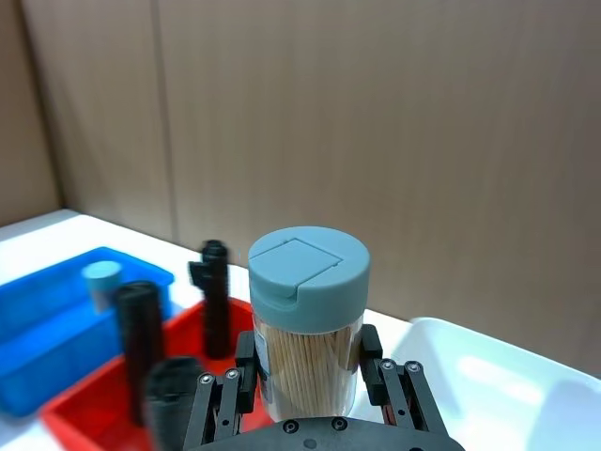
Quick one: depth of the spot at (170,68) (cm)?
64.6 cm.
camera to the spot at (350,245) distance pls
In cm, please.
13.9 cm.
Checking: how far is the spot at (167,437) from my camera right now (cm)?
24.4 cm.
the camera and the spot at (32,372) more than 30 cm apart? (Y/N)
Y.
